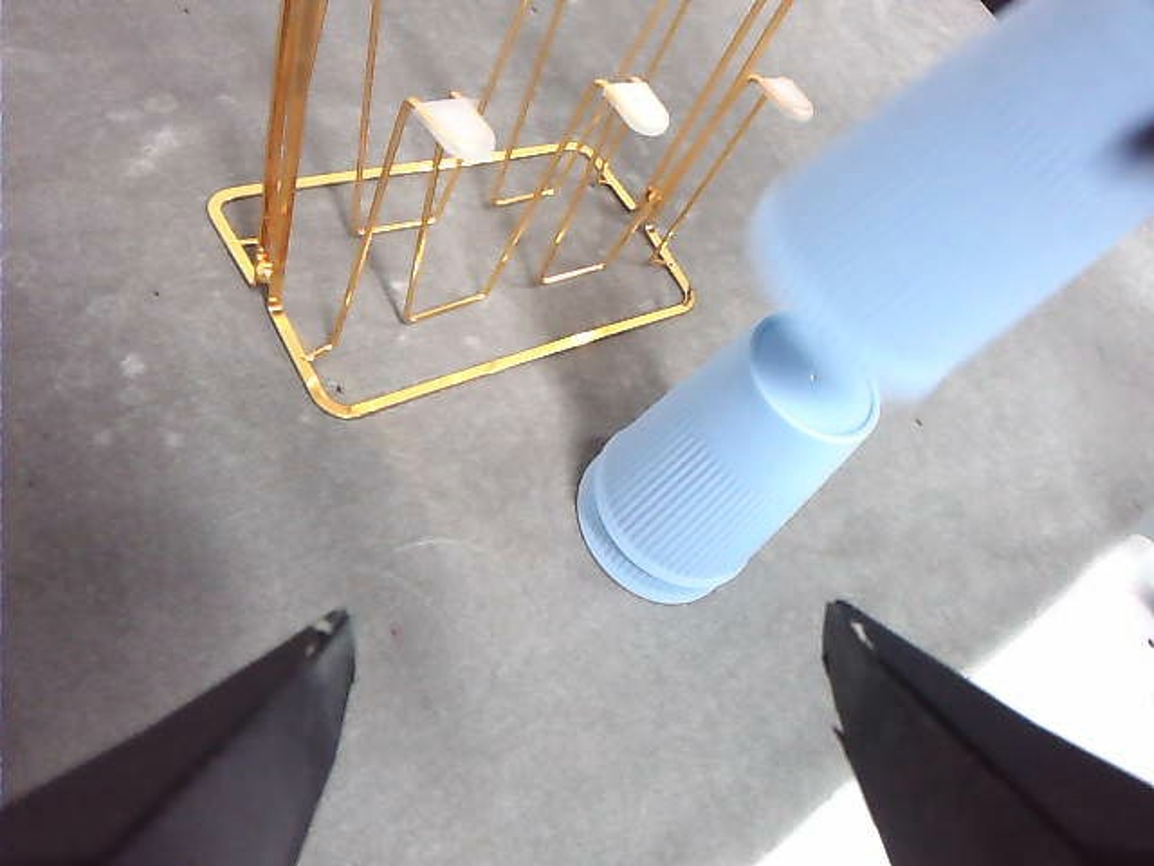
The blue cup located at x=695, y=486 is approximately 2.7in in width.
